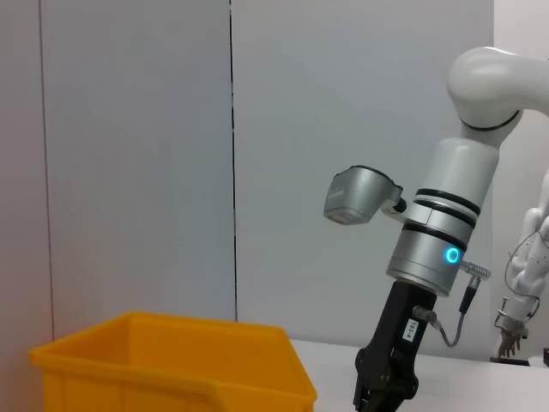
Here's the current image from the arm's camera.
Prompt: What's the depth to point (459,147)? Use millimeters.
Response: 534

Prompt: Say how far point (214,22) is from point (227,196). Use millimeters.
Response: 275

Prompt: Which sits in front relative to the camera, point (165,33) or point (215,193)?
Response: point (165,33)

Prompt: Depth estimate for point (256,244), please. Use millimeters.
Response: 878

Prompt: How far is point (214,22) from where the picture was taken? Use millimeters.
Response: 821

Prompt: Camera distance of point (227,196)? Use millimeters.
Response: 870

